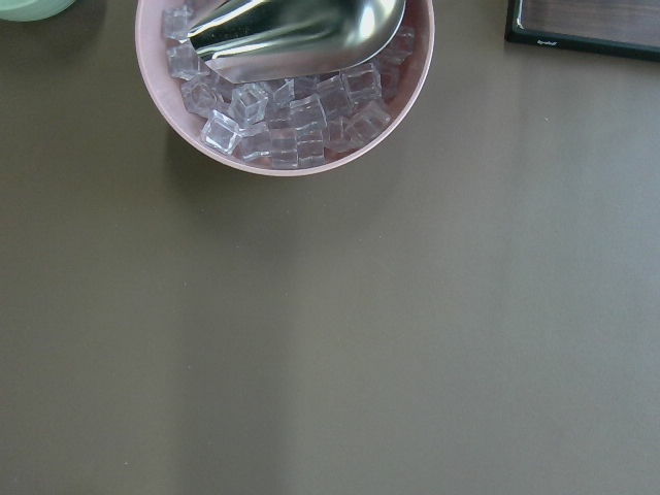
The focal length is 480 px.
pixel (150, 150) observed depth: 41cm
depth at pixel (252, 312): 40cm
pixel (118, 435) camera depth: 39cm
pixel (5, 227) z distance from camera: 40cm
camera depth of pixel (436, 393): 39cm
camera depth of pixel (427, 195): 40cm
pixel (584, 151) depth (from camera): 40cm
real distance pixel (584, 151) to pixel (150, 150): 37cm
